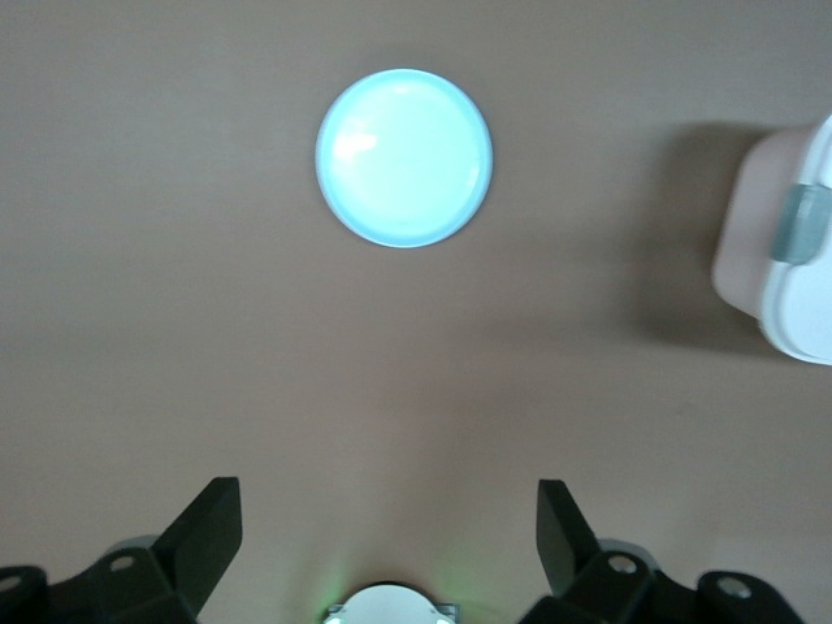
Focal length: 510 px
the blue plate located at [403, 155] measured width (centimeters) = 19
depth to the blue plate located at [403, 155] (centimeters) = 55
